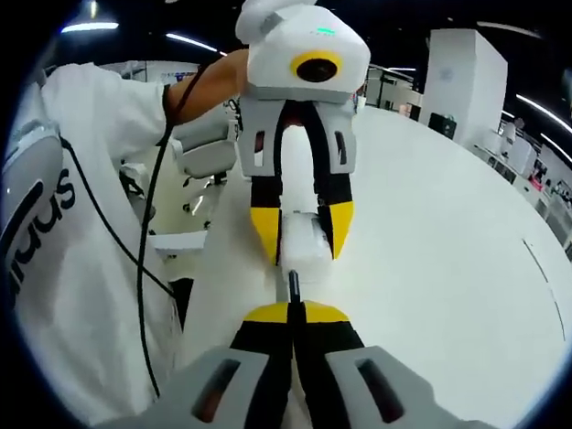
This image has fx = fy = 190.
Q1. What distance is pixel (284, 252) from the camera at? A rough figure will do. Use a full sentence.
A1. Pixel (284, 252) has a depth from the camera of 13 centimetres.

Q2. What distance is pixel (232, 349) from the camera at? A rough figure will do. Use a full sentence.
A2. Pixel (232, 349) has a depth from the camera of 6 centimetres.

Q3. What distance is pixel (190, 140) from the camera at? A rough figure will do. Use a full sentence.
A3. Pixel (190, 140) has a depth from the camera of 119 centimetres.

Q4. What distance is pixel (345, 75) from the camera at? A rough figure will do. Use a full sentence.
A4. Pixel (345, 75) has a depth from the camera of 8 centimetres.

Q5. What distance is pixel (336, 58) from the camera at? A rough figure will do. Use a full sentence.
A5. Pixel (336, 58) has a depth from the camera of 7 centimetres.

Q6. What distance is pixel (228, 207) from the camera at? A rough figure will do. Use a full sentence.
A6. Pixel (228, 207) has a depth from the camera of 22 centimetres.

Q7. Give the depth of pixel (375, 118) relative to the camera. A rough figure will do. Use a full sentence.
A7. Pixel (375, 118) sits 88 centimetres from the camera.

